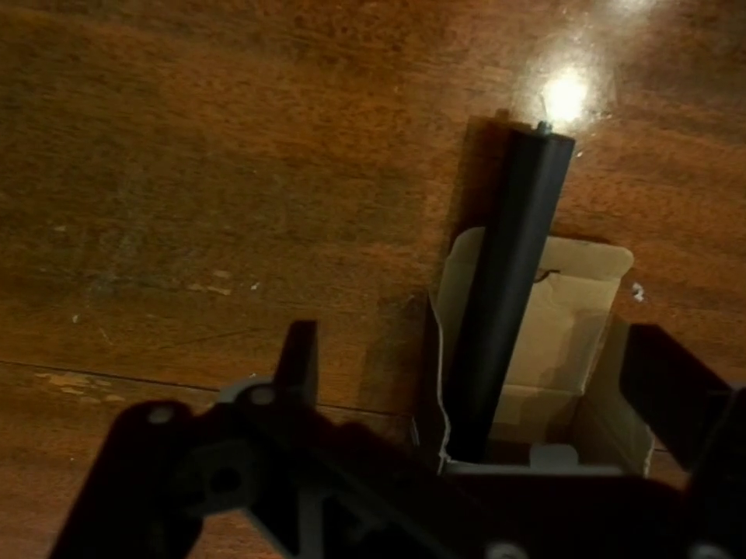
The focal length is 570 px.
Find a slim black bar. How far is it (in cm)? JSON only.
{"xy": [508, 272], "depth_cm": 23.5}
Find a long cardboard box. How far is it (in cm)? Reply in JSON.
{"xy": [562, 334], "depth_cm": 28.3}
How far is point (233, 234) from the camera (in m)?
0.258
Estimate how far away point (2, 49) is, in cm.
22.4
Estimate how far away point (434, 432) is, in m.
0.246
